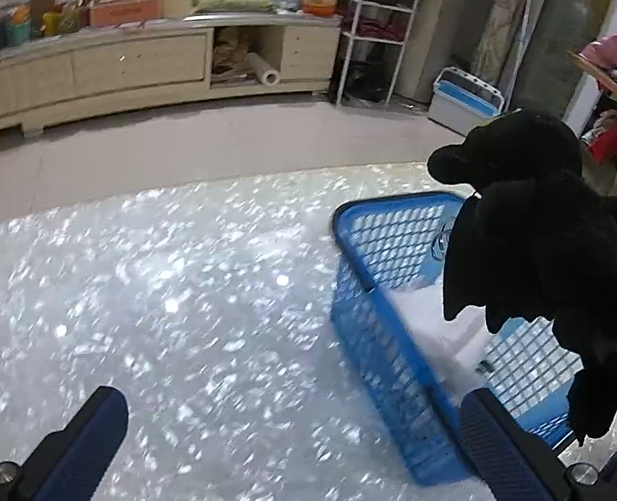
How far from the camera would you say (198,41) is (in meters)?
1.34

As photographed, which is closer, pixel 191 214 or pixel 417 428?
pixel 417 428

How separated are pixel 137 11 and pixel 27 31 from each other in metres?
0.43

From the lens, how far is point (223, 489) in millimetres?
274

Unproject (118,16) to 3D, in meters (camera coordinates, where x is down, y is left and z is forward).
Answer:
(-0.856, 0.664, 1.110)

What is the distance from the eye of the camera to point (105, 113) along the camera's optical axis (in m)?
1.37

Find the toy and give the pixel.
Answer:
(534, 234)

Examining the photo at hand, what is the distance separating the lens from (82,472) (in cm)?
7.1

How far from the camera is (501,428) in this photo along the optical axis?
0.08 metres

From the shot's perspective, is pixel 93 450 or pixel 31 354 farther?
pixel 31 354

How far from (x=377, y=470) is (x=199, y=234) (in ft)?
1.09

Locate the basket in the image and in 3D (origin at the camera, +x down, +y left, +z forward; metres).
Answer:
(381, 304), at (0.039, -0.053, 0.278)

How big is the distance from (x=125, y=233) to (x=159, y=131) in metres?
1.09

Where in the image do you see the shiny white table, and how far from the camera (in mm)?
(157, 324), 371 mm

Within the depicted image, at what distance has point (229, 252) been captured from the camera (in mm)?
455

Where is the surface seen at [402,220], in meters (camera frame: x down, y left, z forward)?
(-0.030, -0.092, 0.377)

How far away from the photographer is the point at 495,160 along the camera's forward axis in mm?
163

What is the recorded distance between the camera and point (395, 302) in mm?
296

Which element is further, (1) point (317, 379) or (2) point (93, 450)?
(1) point (317, 379)

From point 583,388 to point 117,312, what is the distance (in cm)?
39.6
